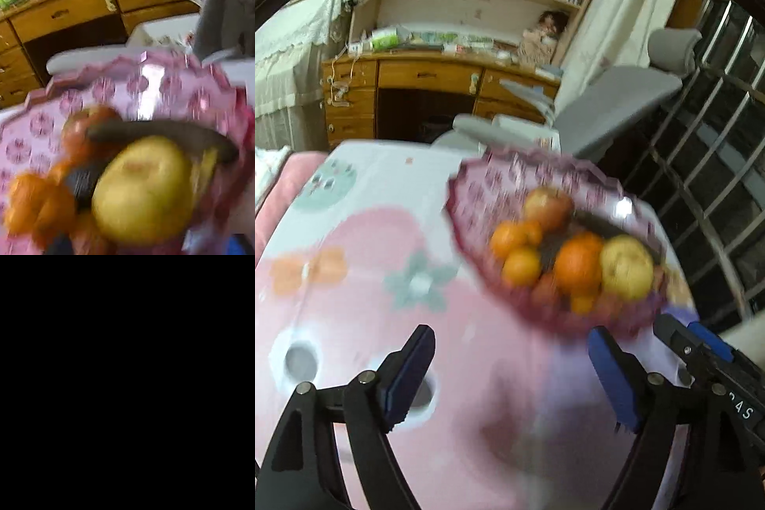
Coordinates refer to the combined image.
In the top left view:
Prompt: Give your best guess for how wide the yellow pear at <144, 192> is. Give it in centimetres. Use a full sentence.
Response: From the image, the width of the yellow pear at <144, 192> is estimated at 6.1 centimetres.

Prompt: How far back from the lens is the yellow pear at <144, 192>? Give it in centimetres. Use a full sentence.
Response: The yellow pear at <144, 192> appears at a camera distance of 15.7 centimetres.

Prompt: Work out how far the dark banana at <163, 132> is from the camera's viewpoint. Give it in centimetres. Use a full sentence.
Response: From the viewpoint of this photo, the dark banana at <163, 132> is 20.8 centimetres away.

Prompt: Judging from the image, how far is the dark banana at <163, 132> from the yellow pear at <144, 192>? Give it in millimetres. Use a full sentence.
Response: The dark banana at <163, 132> and the yellow pear at <144, 192> sit about 66 millimetres from each other.

